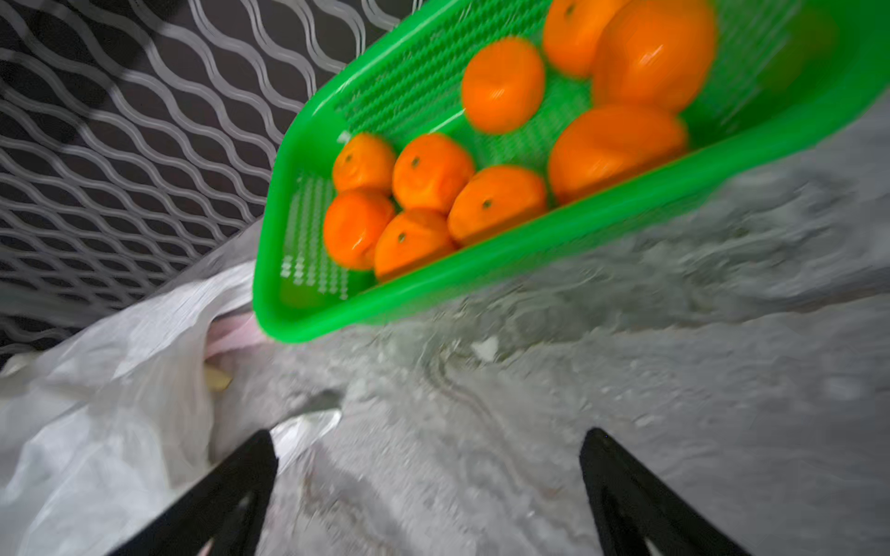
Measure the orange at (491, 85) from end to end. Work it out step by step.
Physical span ≈ 7.3 cm
Edge pixels: (461, 85), (544, 85)
Apparent span = 544 − 461 = 83 px
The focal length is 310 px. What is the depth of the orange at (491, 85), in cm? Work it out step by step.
Depth = focal length × physical span / apparent span = 310 × 7.3 / 83 = 27.3 cm
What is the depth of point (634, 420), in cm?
18.4
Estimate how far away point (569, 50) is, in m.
0.253
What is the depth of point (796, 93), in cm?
14.5
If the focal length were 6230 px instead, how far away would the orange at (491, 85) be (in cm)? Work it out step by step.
Depth = focal length × physical span / apparent span = 6230 × 7.3 / 83 = 547.9 cm
